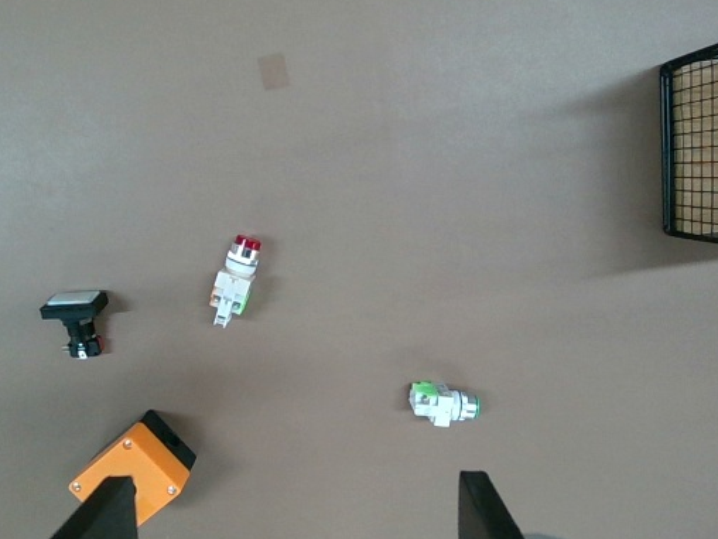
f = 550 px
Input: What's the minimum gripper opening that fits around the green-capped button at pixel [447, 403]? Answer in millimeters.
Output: roughly 37 mm
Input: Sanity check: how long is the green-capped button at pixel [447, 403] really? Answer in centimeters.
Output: roughly 7.0 cm
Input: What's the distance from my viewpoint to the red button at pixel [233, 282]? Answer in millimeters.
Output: roughly 490 mm
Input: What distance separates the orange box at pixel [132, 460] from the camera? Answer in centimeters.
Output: roughly 48.2 cm
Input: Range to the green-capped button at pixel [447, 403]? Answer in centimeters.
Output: roughly 50.5 cm
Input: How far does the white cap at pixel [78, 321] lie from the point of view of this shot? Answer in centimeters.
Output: roughly 49.9 cm
